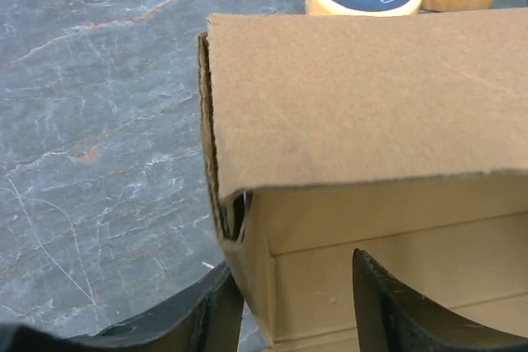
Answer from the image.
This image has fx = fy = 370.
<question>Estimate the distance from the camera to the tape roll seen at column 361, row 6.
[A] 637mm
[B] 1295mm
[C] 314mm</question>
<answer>[C] 314mm</answer>
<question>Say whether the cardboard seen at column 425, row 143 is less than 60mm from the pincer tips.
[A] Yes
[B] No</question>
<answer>[B] No</answer>
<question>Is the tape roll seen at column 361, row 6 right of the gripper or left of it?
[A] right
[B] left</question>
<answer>[A] right</answer>
